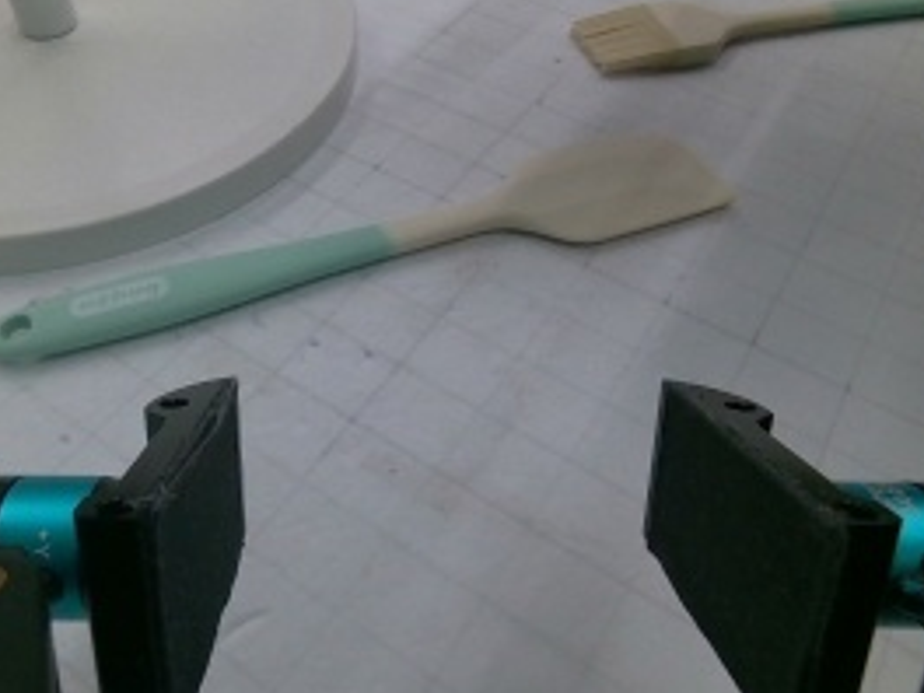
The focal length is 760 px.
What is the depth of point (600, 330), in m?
0.197
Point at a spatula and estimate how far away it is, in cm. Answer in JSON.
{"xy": [600, 190], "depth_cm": 22.7}
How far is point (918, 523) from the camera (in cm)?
7.8
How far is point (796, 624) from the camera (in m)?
0.077
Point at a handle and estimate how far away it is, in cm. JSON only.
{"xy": [148, 302], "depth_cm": 19.1}
